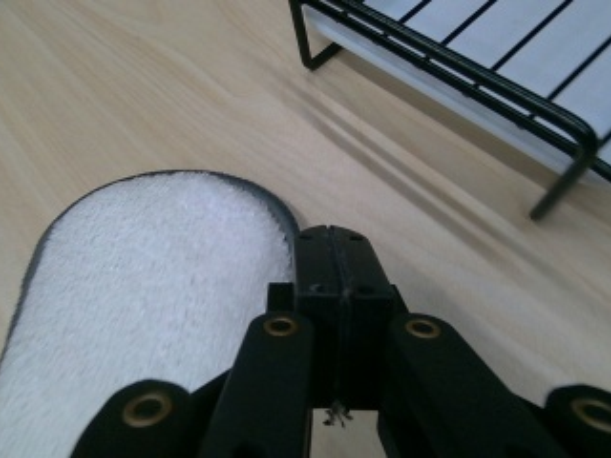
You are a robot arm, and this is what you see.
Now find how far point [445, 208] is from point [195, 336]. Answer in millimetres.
92 millimetres
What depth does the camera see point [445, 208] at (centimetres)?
14.4 centimetres
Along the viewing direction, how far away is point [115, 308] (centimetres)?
14.0 centimetres
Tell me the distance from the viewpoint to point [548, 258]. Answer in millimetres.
133 millimetres
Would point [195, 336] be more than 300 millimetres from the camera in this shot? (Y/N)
N
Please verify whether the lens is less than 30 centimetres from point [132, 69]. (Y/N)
Y
